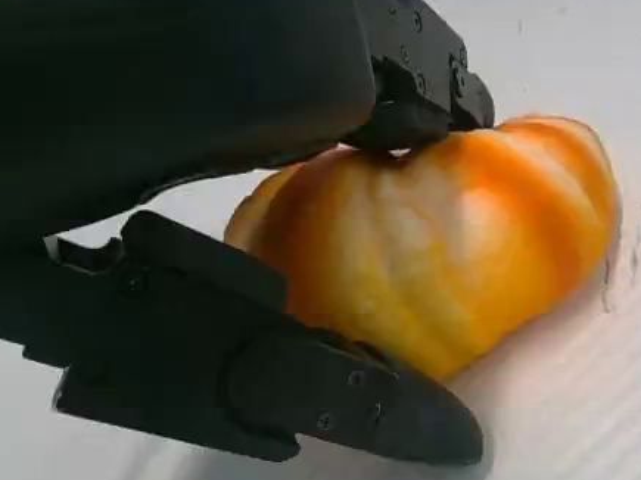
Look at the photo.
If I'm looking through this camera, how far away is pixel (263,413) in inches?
3.7 inches
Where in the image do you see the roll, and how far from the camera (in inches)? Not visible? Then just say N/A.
(451,243), 5.1 inches
